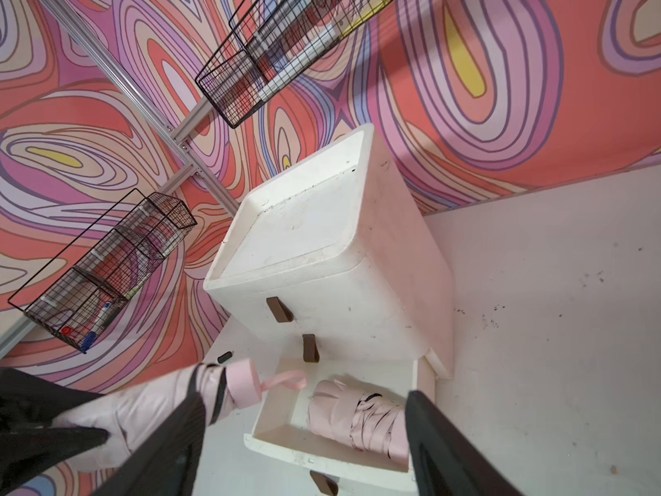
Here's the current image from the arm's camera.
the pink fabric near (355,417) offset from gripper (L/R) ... right by 6.1 cm
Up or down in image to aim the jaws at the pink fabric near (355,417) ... down
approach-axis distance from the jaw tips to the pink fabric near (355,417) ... 17.2 cm
